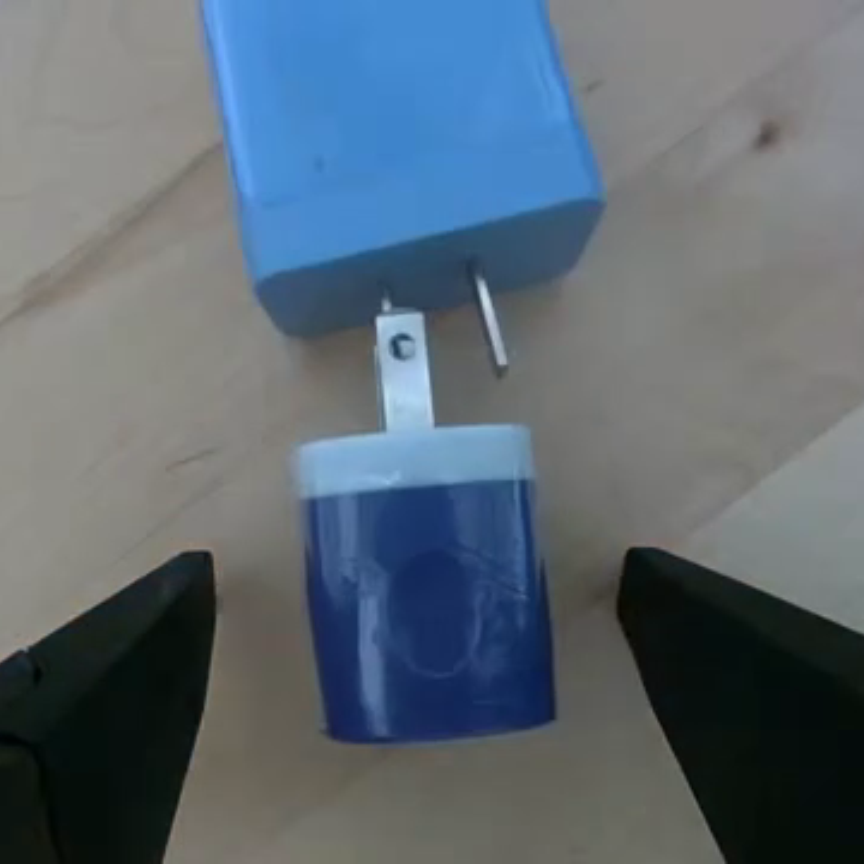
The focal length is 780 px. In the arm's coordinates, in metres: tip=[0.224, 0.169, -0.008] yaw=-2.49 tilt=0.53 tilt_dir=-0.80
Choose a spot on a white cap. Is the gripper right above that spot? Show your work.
White cap: pixel (416, 459)
Spot straight below the gripper: (416, 575)
Gap right in the picture ≈ 0.000 m
Gap up in the picture ≈ 0.013 m
Picture right, in the arm's axes = (cos(yaw), sin(yaw)) = (cos(-2.49), sin(-2.49)) = (-0.795, -0.606)
Picture up, in the arm's axes = (-sin(yaw), cos(yaw)) = (0.606, -0.795)
Move = gap right × picture right + gap up × picture up = 0.000 × (-0.795, -0.606) + 0.013 × (0.606, -0.795) = (0.008, -0.010) m
Goal = tip + move = (0.224, 0.169) + (0.008, -0.010) = (0.232, 0.159) m
Distance to move = √(0.008² + (-0.010)²) = 0.013 m
Lined up (within 0.02 m)? 0.013 < 0.02, so yes
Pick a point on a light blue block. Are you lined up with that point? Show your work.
Light blue block: pixel (399, 145)
Spot straight below the gripper: (416, 575)
Gap right in the picture ≈ -0.001 m
Gap up in the picture ≈ 0.053 m
Picture right, in the arm's axes = (cos(yaw), sin(yaw)) = (cos(-2.49), sin(-2.49)) = (-0.795, -0.606)
Picture up, in the arm's axes = (-sin(yaw), cos(yaw)) = (0.606, -0.795)
Move = gap right × picture right + gap up × picture up = -0.001 × (-0.795, -0.606) + 0.053 × (0.606, -0.795) = (0.033, -0.042) m
Goal = tip + move = (0.224, 0.169) + (0.033, -0.042) = (0.257, 0.127) m
Distance to move = √(0.033² + (-0.042)²) = 0.053 m
Lined up (within 0.02 m)? 0.053 ≥ 0.02, so no
